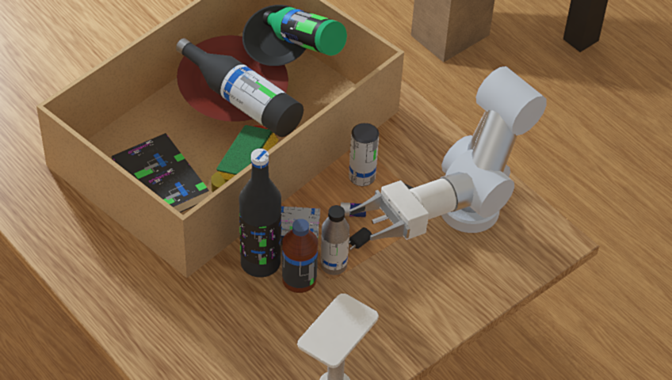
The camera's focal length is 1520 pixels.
Between point [475, 46] and point [513, 306], the one closer to the camera is point [513, 306].
Between the bottle at [307, 30] and point [472, 114], the one closer to the camera is the bottle at [307, 30].
The distance from the camera to the book at [164, 172] comes out to 3.0 m.
In this image, the depth of point [171, 49] is roughly 3.1 m.
